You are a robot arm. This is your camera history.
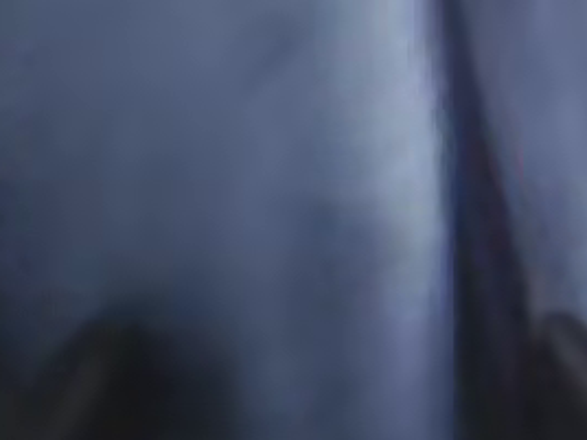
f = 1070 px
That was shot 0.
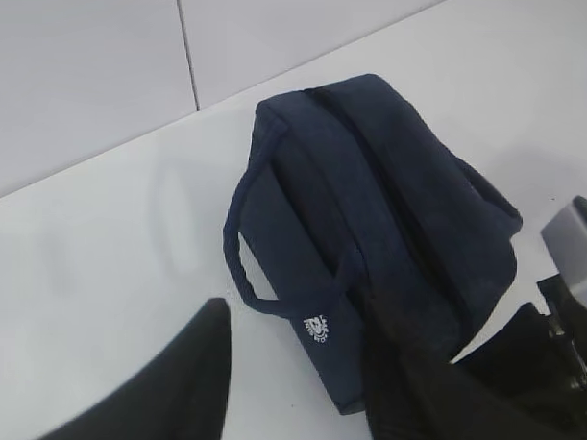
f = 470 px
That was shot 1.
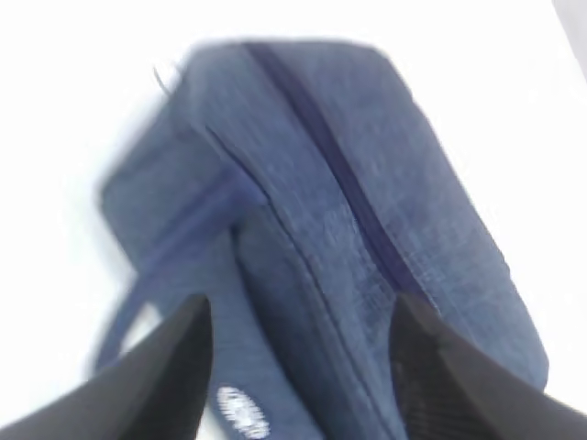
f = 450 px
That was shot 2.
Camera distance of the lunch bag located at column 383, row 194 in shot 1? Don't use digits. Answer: Thirty-two centimetres
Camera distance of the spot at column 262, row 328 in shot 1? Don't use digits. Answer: Forty-four centimetres
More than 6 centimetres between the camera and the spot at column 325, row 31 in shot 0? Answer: Yep
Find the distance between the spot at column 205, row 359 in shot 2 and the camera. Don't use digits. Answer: Eleven centimetres
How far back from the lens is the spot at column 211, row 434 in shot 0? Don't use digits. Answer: Eleven centimetres
